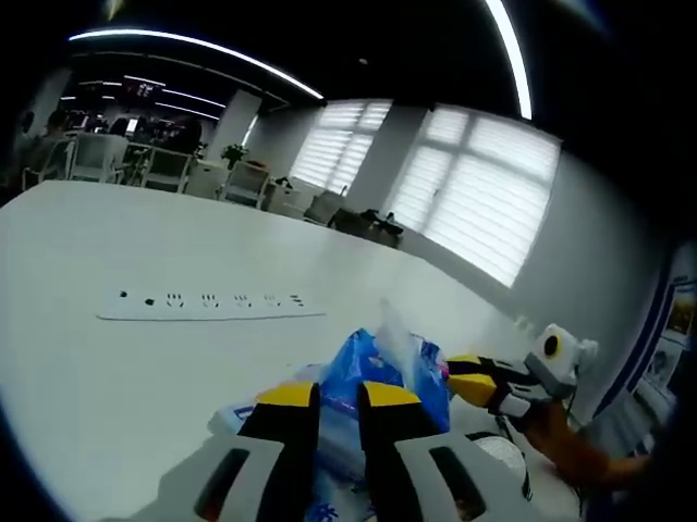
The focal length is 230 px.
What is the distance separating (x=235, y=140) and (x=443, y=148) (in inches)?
190.92

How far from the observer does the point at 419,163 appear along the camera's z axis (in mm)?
2310

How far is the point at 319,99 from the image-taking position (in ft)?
11.999

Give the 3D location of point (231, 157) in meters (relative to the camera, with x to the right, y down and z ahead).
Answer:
(-1.647, -1.746, 2.773)

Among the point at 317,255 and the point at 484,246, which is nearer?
the point at 317,255

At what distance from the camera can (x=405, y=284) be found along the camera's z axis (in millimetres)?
712

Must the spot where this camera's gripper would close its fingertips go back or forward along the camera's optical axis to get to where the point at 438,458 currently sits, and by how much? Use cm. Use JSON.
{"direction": "back", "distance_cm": 8.0}

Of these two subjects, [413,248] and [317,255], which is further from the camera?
[413,248]

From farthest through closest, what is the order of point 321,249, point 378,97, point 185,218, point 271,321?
point 378,97 → point 321,249 → point 185,218 → point 271,321

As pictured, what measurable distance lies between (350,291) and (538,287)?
76.01 inches

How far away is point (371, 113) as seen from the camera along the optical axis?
288.6cm

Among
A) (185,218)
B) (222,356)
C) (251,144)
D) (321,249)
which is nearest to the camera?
(222,356)

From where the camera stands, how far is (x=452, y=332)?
0.496 m

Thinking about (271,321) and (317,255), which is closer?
(271,321)

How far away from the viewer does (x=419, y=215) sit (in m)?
2.308

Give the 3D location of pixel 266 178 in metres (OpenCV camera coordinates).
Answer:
(-0.931, -1.170, 2.499)

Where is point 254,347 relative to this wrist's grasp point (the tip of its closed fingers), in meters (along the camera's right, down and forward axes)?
(-0.085, 0.020, 0.083)

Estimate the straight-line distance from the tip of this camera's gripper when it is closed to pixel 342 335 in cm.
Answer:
17.7

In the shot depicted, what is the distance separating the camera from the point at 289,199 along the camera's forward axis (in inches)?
119.59

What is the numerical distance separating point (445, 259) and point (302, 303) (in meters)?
2.061

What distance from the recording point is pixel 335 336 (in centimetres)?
29.1

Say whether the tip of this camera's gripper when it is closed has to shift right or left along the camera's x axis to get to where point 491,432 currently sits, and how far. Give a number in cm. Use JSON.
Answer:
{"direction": "right", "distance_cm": 19.8}

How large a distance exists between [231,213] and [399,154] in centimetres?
251.3

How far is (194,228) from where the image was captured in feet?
1.283

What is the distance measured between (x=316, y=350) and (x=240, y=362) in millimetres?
91

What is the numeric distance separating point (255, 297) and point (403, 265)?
84.3cm

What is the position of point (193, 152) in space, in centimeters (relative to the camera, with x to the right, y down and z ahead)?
(-153.2, -125.6, 173.1)
